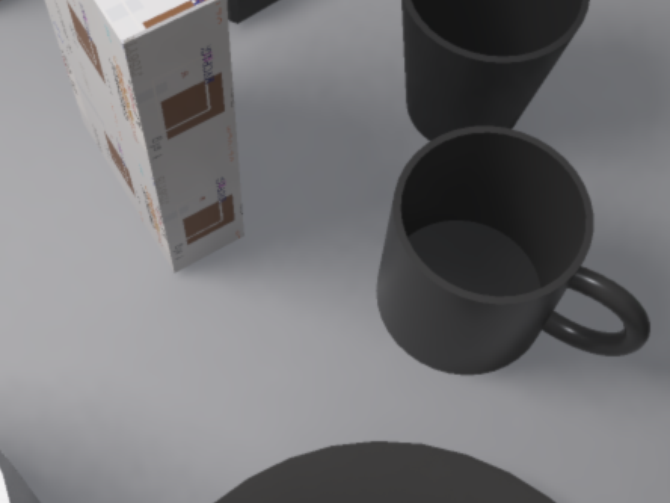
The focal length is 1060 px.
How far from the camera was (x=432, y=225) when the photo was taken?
0.49m

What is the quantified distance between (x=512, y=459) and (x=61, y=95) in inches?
10.85

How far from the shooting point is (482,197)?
474 millimetres

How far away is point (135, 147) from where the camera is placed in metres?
0.40

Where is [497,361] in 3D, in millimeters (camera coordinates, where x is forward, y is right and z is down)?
(457, 69, 47)

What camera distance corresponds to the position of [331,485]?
17.00 inches

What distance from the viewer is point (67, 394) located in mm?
456

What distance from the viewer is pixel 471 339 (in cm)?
42.9

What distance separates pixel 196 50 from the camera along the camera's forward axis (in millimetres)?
349

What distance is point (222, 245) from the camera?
48.6 cm

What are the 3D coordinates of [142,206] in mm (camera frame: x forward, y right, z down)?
(468, -85, -20)

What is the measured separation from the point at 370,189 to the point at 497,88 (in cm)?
8.4
